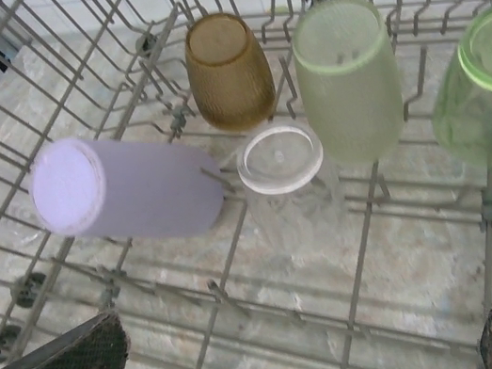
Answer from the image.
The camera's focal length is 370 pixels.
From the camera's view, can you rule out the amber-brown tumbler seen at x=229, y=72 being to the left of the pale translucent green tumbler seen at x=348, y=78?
no
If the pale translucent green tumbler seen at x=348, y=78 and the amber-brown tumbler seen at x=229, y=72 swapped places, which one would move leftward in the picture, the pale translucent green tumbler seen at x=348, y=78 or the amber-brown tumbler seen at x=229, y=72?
the pale translucent green tumbler
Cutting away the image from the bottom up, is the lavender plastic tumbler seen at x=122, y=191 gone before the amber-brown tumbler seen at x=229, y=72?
yes
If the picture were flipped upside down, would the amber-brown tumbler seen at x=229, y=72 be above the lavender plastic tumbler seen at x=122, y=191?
no
